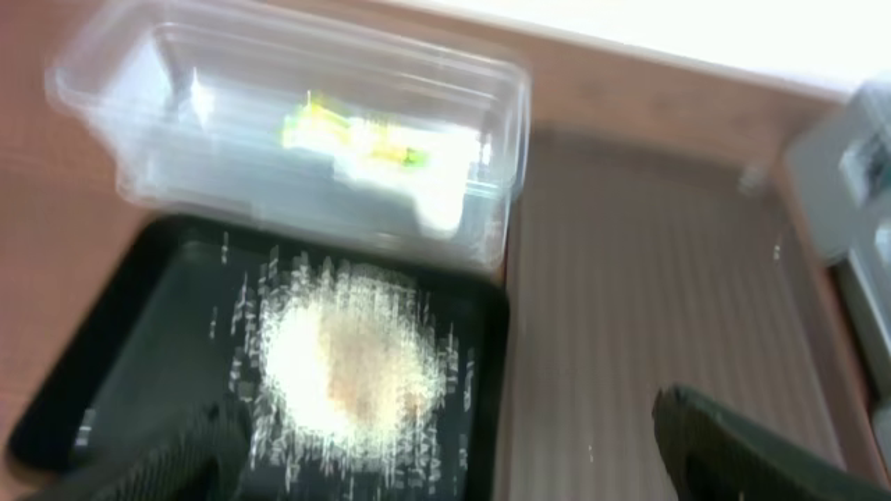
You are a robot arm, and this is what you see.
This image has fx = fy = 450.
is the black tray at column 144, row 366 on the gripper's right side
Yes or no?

no

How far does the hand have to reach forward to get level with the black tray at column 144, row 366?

Along the gripper's pointing direction, the black tray at column 144, row 366 lies ahead of the fingertips by 16.7 centimetres.

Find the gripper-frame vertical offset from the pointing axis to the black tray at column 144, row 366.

The up/down offset of the black tray at column 144, row 366 from the tool axis, in the tool frame, is 13.2 centimetres down.

